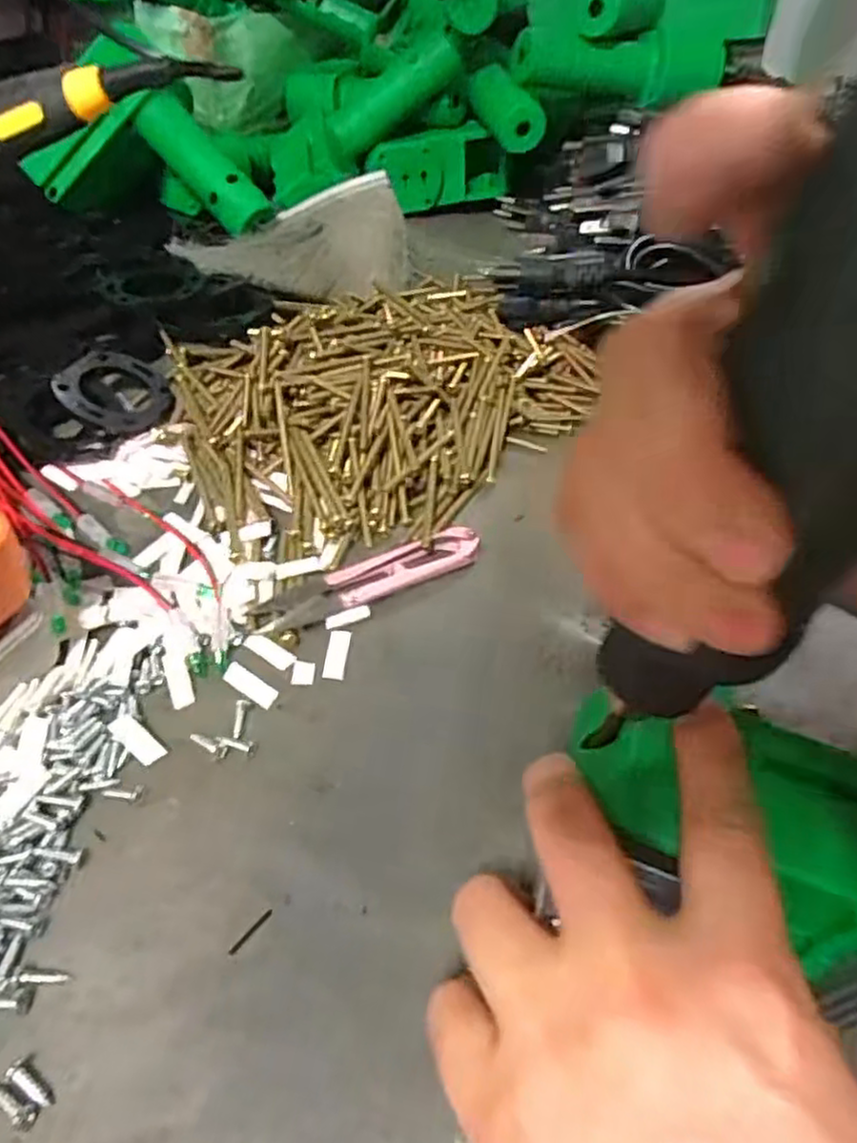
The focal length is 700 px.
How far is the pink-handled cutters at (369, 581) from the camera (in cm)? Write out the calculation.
Edge pixels: (256, 626), (478, 536)
Physical size ≈ 9.9 cm
Size in pixels = √((478 - 256)² + (626 - 536)²) = 240 px
Distance from the camera = focal length × physical size / size in pixels = 700 × 9.9 / 240 = 28.9 cm
